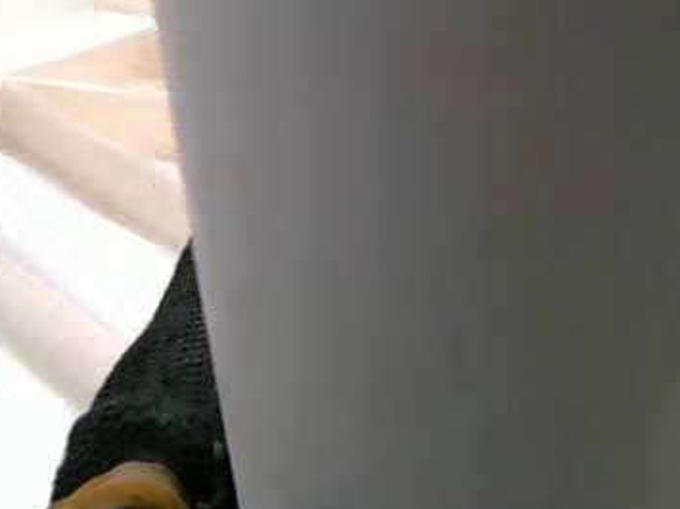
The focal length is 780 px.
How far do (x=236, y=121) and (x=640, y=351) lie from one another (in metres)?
0.030

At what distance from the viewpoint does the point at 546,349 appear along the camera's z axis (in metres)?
0.050

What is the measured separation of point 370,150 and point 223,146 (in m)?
0.012

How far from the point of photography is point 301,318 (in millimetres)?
55

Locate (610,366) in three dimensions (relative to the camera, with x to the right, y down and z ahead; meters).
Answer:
(0.018, 0.007, 0.051)

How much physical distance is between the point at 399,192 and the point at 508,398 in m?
0.017

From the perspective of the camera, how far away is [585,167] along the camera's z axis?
0.043 metres

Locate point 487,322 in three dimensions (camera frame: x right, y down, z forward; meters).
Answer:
(0.009, 0.004, 0.049)

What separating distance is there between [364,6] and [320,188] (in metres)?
0.012

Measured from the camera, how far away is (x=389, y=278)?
50 mm

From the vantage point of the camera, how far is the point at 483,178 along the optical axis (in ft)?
0.145

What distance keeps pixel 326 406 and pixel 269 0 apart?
0.096ft

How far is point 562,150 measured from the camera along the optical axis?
43 mm

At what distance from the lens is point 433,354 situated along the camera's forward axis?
0.052 meters

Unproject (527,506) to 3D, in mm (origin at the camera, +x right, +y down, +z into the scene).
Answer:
(14, 18, 58)

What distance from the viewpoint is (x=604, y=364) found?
0.050 metres

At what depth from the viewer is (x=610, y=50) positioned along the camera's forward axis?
3.9 cm
